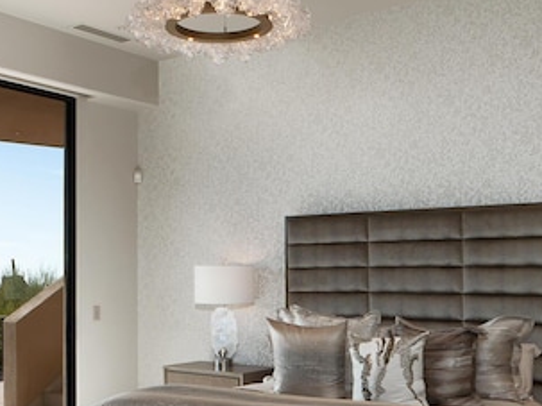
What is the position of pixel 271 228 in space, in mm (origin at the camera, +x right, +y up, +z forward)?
(-3, -187, 5853)

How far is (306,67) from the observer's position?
5735mm

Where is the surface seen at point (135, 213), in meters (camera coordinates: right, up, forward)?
(-1.15, -0.09, 6.63)

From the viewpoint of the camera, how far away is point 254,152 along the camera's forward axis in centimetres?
598

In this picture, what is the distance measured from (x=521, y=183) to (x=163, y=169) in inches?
115

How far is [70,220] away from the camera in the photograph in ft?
20.0

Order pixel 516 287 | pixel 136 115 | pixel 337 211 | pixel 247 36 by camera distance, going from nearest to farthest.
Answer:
pixel 247 36, pixel 516 287, pixel 337 211, pixel 136 115

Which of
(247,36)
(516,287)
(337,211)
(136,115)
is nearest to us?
(247,36)

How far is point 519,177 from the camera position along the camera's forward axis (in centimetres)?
480

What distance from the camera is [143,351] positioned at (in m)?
6.52

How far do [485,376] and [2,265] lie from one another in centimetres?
339

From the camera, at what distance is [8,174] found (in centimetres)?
571

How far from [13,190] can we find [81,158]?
0.66 metres

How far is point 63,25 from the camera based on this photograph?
18.3ft

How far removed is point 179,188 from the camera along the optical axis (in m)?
6.40

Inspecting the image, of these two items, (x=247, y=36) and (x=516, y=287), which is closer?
(x=247, y=36)

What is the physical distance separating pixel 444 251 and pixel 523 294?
1.71 ft

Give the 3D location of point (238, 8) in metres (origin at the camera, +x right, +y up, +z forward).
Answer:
(-0.15, 0.87, 3.58)

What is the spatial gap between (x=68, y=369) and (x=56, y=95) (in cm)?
213

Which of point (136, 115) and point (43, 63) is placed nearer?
point (43, 63)

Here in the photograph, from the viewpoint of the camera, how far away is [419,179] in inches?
203

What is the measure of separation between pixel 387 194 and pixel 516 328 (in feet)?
4.39
